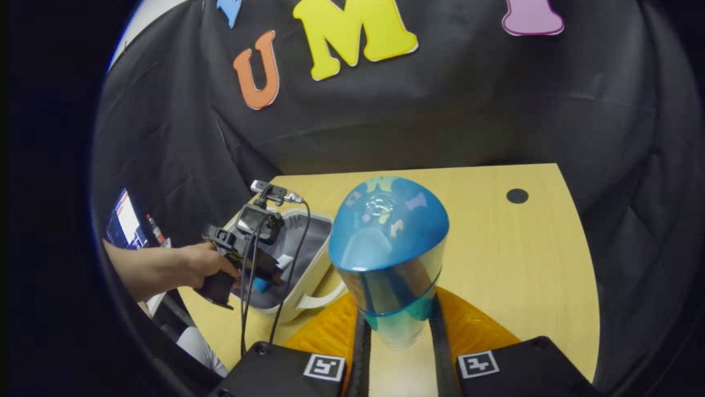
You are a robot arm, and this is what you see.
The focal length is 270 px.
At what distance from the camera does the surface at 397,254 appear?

70mm.

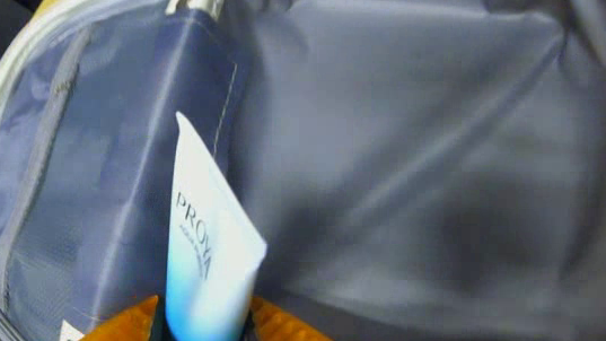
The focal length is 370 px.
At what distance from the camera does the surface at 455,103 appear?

160mm.

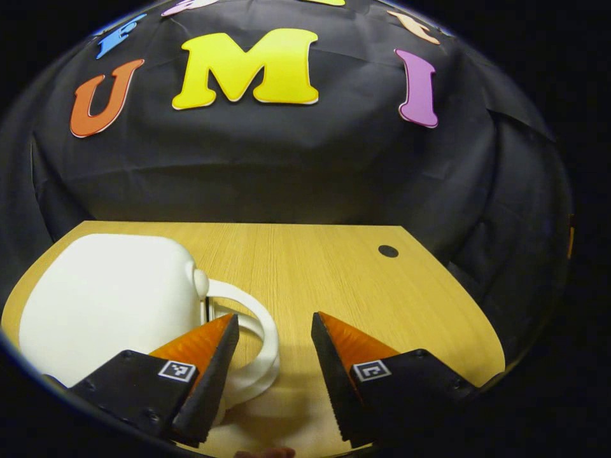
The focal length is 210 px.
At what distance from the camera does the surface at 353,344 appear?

96mm.

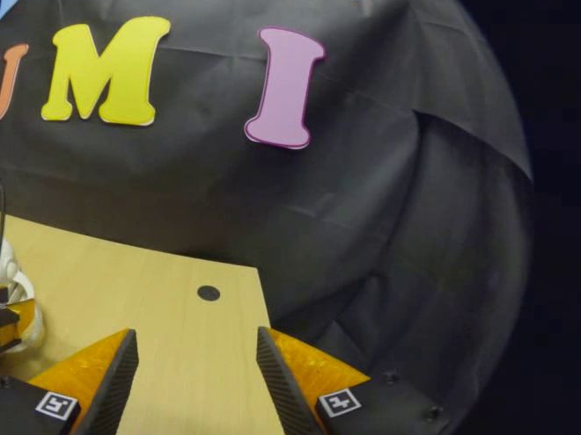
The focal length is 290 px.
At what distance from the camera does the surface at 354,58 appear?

692mm.

